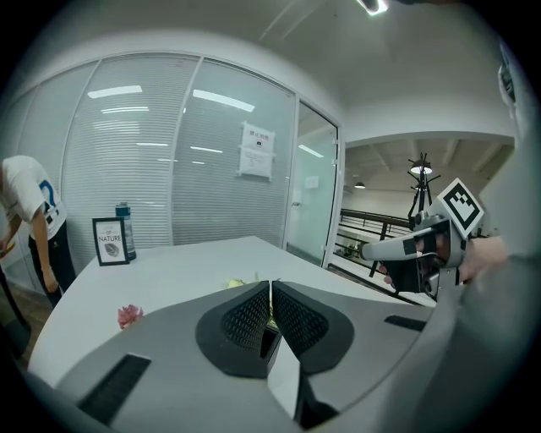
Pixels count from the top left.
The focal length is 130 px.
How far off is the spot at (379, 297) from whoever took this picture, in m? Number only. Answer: 0.333
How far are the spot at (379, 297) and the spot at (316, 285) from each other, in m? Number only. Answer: 0.247
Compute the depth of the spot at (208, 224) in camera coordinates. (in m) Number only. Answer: 0.990
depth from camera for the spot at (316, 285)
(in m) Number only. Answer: 0.431
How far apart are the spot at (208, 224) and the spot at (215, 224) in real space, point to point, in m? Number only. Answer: 0.063
